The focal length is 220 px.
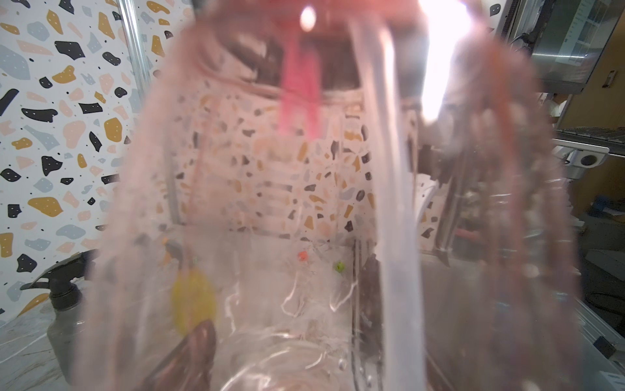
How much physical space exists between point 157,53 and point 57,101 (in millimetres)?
285

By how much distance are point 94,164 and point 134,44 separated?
0.35 metres

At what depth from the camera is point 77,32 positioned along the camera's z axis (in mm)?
539

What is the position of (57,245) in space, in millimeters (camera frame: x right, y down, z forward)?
(-631, 94, 544)

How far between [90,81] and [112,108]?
0.07 meters

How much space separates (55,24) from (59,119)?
0.651 ft

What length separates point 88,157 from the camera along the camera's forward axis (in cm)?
59.6

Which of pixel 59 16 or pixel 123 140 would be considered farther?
pixel 123 140

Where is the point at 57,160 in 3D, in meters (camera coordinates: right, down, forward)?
(-0.616, -0.102, 0.532)

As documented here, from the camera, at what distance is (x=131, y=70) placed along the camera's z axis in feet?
2.21

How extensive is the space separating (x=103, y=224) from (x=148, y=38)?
0.54 metres

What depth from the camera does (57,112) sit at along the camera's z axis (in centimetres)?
52.2

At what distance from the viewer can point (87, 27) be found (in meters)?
0.56

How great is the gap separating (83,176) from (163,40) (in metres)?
0.43

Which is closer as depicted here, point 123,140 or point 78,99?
point 78,99

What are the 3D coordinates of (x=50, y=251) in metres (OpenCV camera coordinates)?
(-0.634, 0.107, 0.532)

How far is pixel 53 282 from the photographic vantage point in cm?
33.3

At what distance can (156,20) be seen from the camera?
24.86 inches

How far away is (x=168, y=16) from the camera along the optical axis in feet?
2.05

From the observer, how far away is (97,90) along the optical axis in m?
0.60
